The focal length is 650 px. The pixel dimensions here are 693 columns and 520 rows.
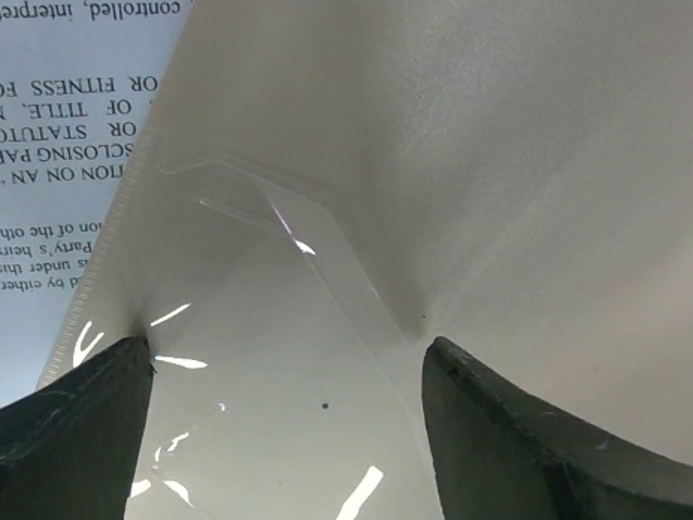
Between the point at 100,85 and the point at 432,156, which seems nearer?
the point at 100,85

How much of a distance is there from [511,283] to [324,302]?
0.146 feet

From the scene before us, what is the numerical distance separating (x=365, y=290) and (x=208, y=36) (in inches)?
2.58

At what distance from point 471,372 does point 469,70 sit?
0.057 metres

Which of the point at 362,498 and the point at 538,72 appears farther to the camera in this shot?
the point at 362,498

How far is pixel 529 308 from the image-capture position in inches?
6.38

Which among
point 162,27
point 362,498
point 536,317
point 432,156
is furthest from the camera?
point 362,498

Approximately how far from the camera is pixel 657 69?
5.32 inches

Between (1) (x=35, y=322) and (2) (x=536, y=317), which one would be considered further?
(2) (x=536, y=317)

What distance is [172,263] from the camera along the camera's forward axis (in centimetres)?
13.6

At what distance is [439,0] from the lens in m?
0.119

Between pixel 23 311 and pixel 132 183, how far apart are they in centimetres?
4.0

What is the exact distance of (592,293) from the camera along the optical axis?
0.163m

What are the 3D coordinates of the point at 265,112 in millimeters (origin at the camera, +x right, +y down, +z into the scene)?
(-16, -28, 123)

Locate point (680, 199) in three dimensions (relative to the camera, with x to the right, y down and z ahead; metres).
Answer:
(0.074, -0.014, 0.153)

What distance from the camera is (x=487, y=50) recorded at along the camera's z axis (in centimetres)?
12.6

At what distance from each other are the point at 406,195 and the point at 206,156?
0.140 ft

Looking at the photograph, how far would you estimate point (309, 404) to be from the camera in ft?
0.542

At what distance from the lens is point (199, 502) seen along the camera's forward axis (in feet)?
0.584

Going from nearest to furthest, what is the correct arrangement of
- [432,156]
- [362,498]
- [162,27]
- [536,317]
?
[162,27] → [432,156] → [536,317] → [362,498]

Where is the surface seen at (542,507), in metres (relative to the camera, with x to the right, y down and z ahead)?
(0.024, 0.030, 0.081)

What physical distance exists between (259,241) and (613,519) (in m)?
0.090

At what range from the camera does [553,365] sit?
0.173 meters
